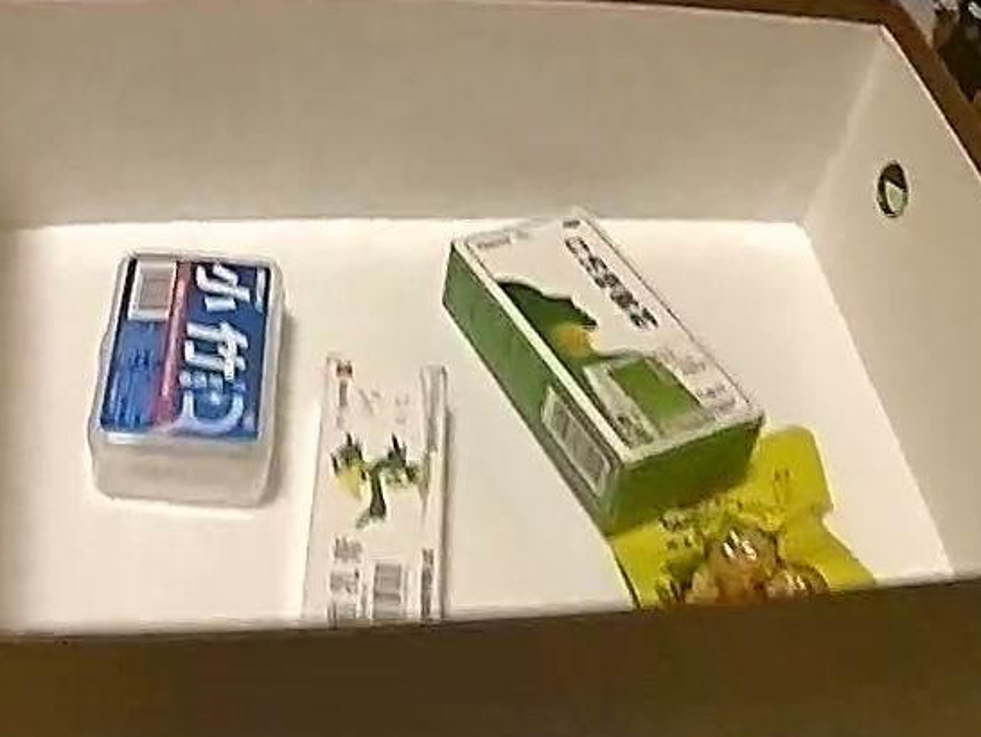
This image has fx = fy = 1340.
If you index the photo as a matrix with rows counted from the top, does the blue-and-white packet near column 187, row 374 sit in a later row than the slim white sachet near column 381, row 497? no
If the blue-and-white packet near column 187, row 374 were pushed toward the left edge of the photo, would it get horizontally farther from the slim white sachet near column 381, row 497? yes
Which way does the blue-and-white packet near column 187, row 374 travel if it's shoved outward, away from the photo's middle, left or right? left
